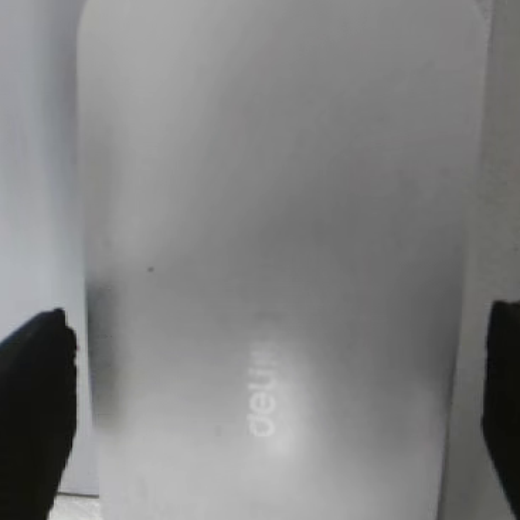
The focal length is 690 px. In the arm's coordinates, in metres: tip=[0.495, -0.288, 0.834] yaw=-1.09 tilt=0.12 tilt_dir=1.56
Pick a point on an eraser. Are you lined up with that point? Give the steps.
Eraser: pixel (274, 261)
Spot straight below the gripper: (277, 352)
Gap right in the picture ≈ 0.000 m
Gap up in the picture ≈ 0.020 m
Picture right, in the arm's axes = (cos(yaw), sin(yaw)) = (cos(-1.09), sin(-1.09)) = (0.462, -0.887)
Picture up, in the arm's axes = (-sin(yaw), cos(yaw)) = (0.887, 0.462)
Move = gap right × picture right + gap up × picture up = 0.000 × (0.462, -0.887) + 0.020 × (0.887, 0.462) = (0.018, 0.009) m
Target = tip + move = (0.495, -0.288) + (0.018, 0.009) = (0.513, -0.279) m
Distance to move = √(0.018² + 0.009²) = 0.02012 m
Lined up (within 0.02 m)? 0.02012 ≥ 0.02, so no
